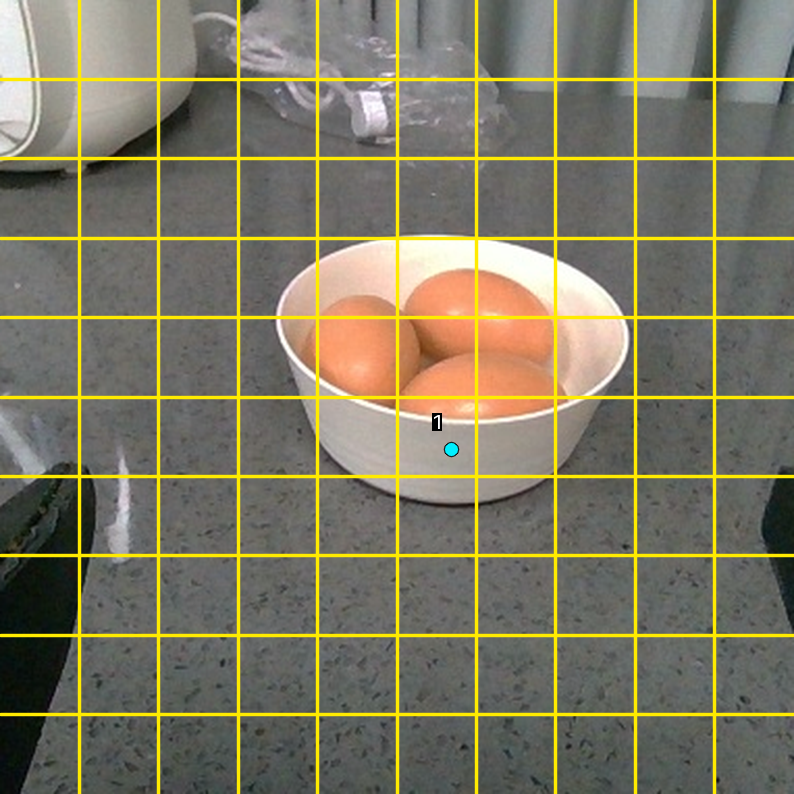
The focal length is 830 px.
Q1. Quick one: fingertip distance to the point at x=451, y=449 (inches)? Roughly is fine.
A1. 6 inches.

